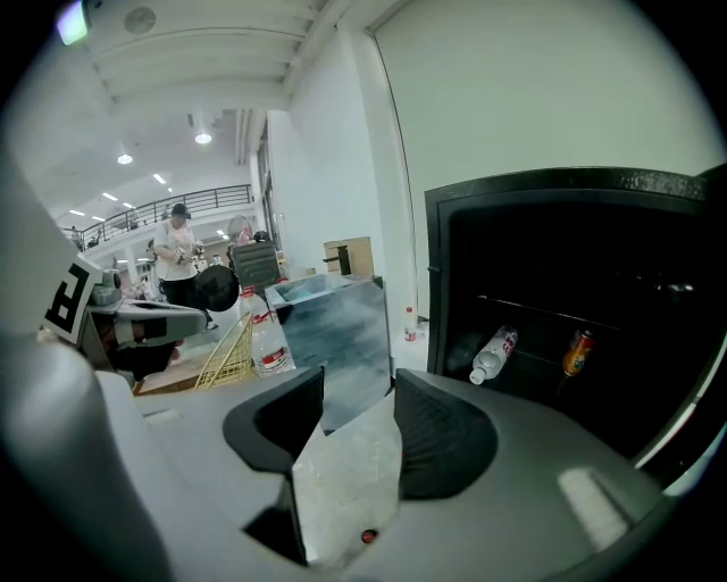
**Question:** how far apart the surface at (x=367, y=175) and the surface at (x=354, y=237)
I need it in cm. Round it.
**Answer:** approximately 37 centimeters

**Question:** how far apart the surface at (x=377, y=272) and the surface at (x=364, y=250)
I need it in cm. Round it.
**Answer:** approximately 15 centimeters

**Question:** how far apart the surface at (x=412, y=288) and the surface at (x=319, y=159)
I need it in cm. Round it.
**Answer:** approximately 120 centimeters

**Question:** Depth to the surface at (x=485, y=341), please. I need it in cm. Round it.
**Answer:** approximately 38 centimeters

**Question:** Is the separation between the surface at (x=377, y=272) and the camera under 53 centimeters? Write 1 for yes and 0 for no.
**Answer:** 0

